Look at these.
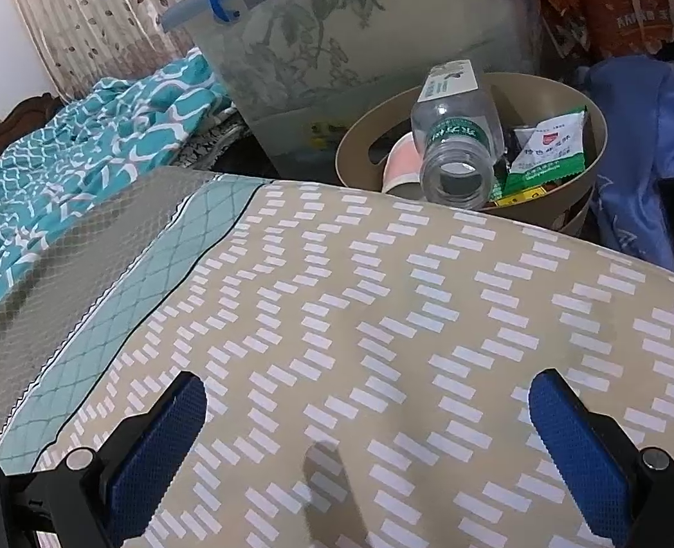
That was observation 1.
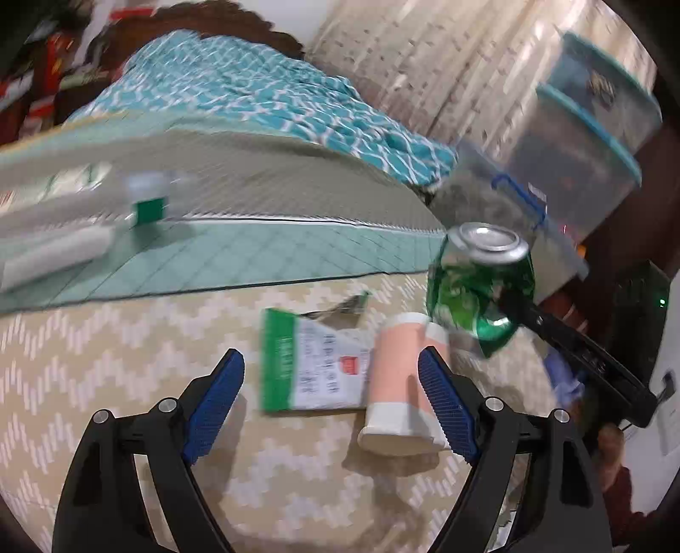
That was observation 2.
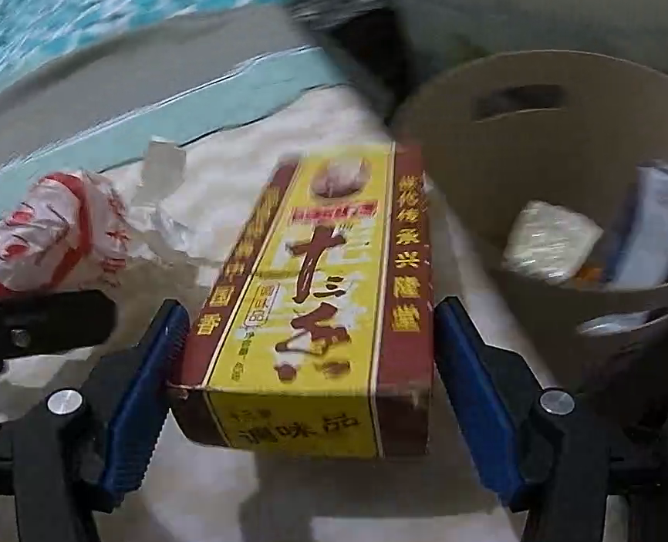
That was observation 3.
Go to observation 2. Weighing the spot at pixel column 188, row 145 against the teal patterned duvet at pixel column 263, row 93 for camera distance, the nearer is the spot at pixel column 188, row 145.
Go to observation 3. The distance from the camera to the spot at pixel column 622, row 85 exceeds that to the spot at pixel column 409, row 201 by 13.0 centimeters.
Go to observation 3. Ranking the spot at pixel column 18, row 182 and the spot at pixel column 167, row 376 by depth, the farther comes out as the spot at pixel column 18, row 182.
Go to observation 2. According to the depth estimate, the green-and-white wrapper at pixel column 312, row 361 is 15.6 centimeters from the camera.
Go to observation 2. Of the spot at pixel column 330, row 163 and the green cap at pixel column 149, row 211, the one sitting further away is the spot at pixel column 330, row 163.
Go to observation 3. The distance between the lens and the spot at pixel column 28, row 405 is 15.5 centimeters.
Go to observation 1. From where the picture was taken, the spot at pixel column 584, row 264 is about 13.5 centimeters away.
